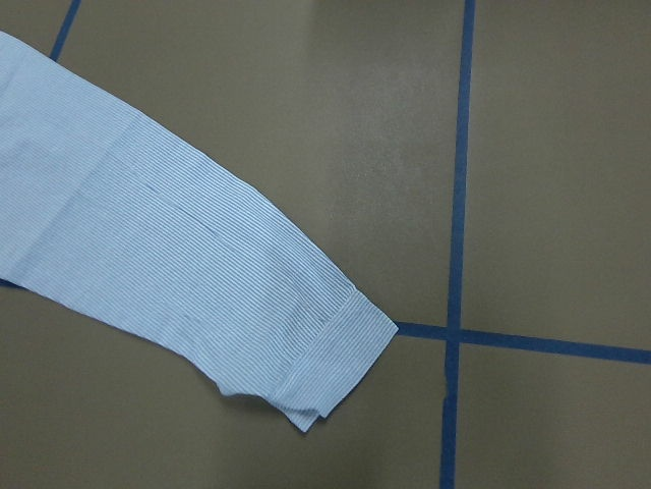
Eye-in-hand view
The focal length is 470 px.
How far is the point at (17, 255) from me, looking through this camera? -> 39.2 centimeters.
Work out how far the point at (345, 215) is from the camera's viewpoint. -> 38.9 centimeters.
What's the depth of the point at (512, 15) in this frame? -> 44.4 centimeters.
